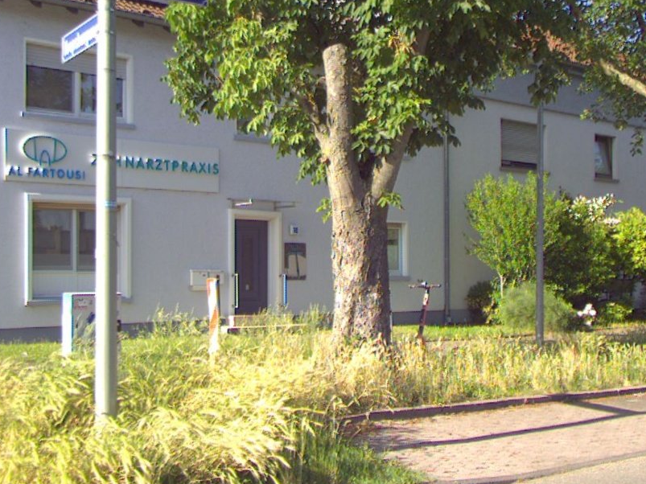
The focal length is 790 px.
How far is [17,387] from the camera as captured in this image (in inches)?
243

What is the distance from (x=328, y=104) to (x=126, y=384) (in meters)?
3.76

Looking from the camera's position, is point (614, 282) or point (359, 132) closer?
point (359, 132)

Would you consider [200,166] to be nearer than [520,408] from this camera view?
No

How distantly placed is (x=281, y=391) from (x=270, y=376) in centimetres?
18

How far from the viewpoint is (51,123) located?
47.5 feet

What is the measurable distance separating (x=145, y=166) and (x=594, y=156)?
52.8 feet

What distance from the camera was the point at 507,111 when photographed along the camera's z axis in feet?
75.5

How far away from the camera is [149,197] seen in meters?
15.7

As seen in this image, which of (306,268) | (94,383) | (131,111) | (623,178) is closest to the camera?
(94,383)

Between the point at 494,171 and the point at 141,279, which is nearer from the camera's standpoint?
the point at 141,279

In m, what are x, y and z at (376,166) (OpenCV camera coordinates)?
(0.60, -0.82, 9.01)

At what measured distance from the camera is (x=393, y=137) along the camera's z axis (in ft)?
29.3

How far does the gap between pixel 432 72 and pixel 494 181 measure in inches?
490

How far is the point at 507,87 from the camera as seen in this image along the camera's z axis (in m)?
22.8

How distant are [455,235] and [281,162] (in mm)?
5961

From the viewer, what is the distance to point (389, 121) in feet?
28.4

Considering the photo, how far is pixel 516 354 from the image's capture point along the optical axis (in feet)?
33.9

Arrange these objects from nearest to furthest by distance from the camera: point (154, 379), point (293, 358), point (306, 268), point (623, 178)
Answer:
point (154, 379)
point (293, 358)
point (306, 268)
point (623, 178)

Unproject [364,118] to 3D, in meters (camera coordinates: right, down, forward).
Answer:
(0.48, -1.41, 9.50)

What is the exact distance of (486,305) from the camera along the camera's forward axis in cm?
2059

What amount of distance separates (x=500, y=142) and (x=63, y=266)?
13.3m

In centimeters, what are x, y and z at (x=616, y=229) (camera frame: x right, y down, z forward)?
(792, -32, 2219)
